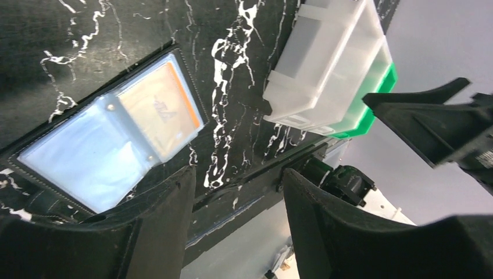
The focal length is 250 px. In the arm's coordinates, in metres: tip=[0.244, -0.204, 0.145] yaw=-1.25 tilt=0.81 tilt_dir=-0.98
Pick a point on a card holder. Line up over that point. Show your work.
Card holder: pixel (88, 160)
Spot straight below the gripper: (140, 101)
Gap right in the image ~ -0.055 m
Gap up in the image ~ -0.032 m
Image right, in the arm's axes = (cos(yaw), sin(yaw)) = (cos(-1.25), sin(-1.25)) = (0.315, -0.949)
Image up, in the arm's axes = (-sin(yaw), cos(yaw)) = (0.949, 0.315)
Move = gap right * image right + gap up * image up = -0.055 * (0.315, -0.949) + (-0.032) * (0.949, 0.315) = (-0.048, 0.042) m
Target = tip + move = (0.244, -0.204) + (-0.048, 0.042) = (0.196, -0.162) m
Distance to move = sqrt((-0.048)**2 + 0.042**2) = 0.064 m
Lined up before moving (within 0.02 m)? 0.064 >= 0.02, so no
